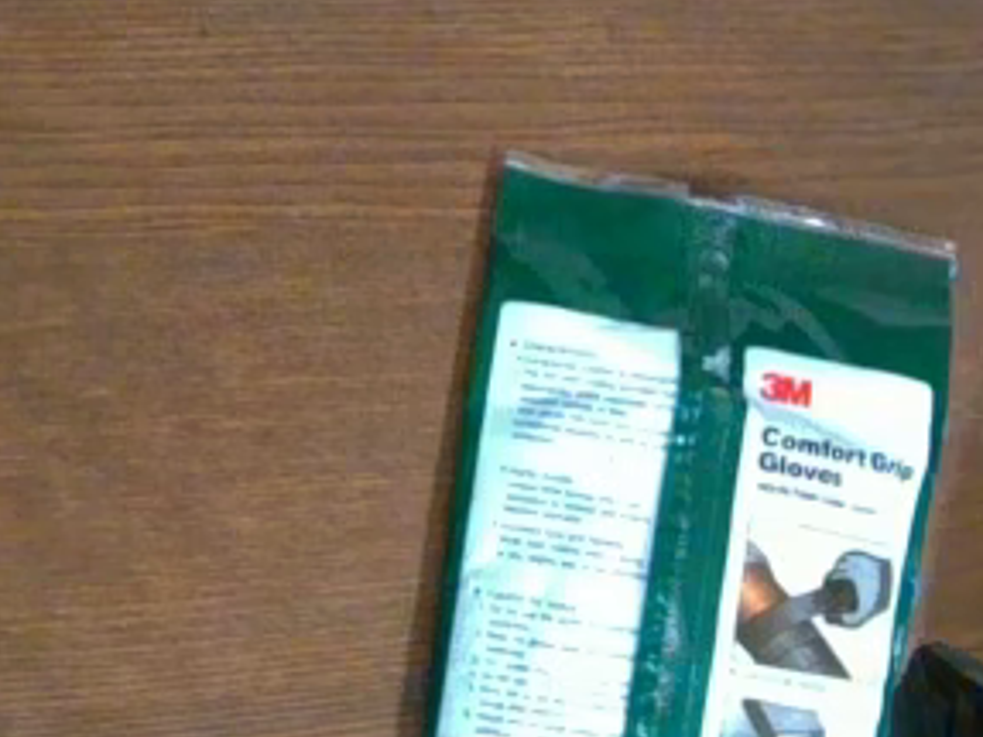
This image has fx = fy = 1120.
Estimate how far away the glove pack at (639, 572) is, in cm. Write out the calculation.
Real size ~ 13.2 cm
Edge pixels: (452, 547), (914, 611)
Size in the image = sqrt((914 - 452)**2 + (611 - 547)**2) = 466 px
Depth = focal length * real size / size in the image = 1120 * 13.2 / 466 = 31.7 cm
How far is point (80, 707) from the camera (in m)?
0.301
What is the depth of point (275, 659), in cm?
30.7
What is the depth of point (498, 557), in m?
0.306
